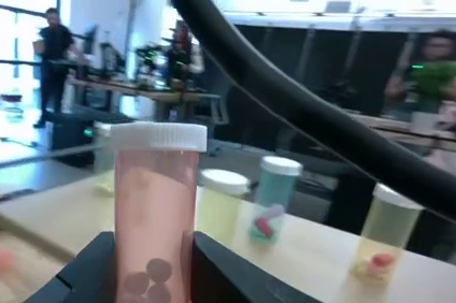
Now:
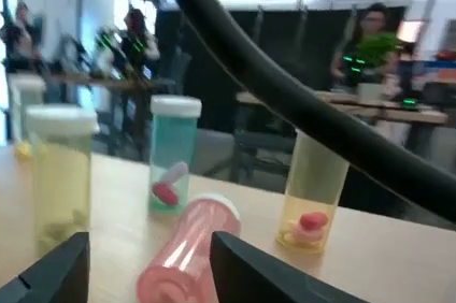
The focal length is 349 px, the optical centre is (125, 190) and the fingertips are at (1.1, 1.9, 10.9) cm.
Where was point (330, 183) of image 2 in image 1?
[397, 228]
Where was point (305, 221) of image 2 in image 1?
[377, 259]
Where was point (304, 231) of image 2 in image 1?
[375, 266]
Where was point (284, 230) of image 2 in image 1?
[358, 264]
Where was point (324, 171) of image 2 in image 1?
[393, 220]
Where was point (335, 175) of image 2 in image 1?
[401, 223]
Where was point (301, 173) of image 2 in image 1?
[377, 222]
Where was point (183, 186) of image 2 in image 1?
[278, 223]
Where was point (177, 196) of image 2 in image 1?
[273, 230]
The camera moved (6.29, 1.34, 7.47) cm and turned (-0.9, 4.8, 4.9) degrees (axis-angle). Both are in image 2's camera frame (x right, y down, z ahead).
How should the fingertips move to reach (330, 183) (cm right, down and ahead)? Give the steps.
Same point in image 1: (397, 228)
Lens distortion: small, but the point shifts too little to triangulate reliably
Depth ~ 15.2 cm
Right of the camera = (x - centre x) * depth / focal length = (330 - 125) * 15.2 / 349 = 8.9 cm
Down from the camera = (y - centre y) * depth / focal length = (183 - 190) * 15.2 / 349 = -0.3 cm
From the fingertips = (right, down, depth) - fingertips = (8.9, -0.3, 15.2) - (1.1, 1.9, 10.9) = (7.8, -2.2, 4.3) cm
Between the fingers? no
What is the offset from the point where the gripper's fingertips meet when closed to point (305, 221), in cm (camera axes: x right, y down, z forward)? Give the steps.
Same point in image 1: (377, 259)
Lens distortion: small, but the point shifts too little to triangulate reliably
Depth ~ 16.1 cm
Right of the camera = (x - centre x) * depth / focal length = (305 - 125) * 16.1 / 349 = 8.3 cm
Down from the camera = (y - centre y) * depth / focal length = (221 - 190) * 16.1 / 349 = 1.4 cm
From the fingertips = (right, down, depth) - fingertips = (8.3, 1.4, 16.1) - (1.1, 1.9, 10.9) = (7.2, -0.5, 5.2) cm
Between the fingers? no
